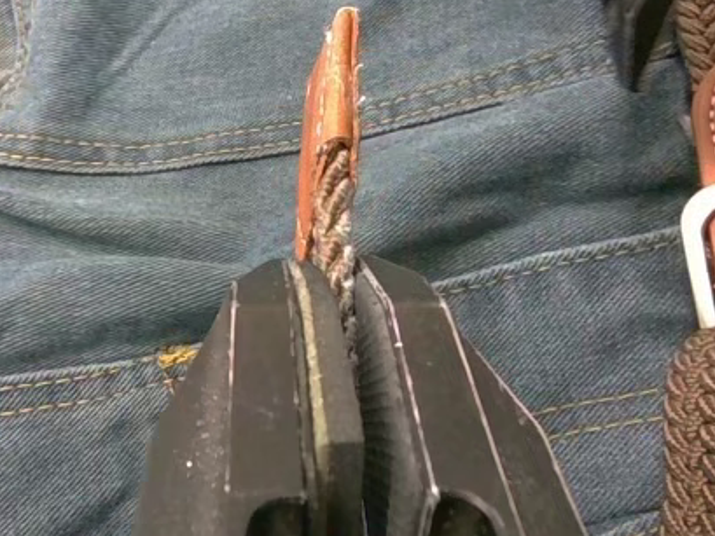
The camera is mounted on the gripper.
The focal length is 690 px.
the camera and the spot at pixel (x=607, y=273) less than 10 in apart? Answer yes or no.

yes

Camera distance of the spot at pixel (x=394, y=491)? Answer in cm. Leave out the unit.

6.3

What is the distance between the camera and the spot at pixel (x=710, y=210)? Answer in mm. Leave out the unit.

141

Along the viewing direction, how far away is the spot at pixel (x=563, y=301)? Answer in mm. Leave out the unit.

154

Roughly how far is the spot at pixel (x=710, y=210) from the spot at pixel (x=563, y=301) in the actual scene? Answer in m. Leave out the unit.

0.034

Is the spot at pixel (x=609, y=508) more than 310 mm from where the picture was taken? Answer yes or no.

no

